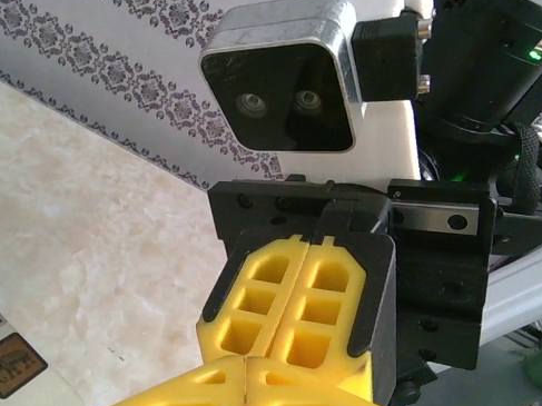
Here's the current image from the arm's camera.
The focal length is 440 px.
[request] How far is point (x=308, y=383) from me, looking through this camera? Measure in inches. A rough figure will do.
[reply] ~3 inches.
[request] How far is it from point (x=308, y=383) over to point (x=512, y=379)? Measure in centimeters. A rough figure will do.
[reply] ~83 centimeters.
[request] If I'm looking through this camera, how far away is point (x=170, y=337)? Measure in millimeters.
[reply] ~482 millimeters.
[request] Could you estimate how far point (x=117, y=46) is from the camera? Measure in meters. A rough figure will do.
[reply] ~0.67 meters.
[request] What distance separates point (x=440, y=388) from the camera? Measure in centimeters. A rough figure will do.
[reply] ~64 centimeters.
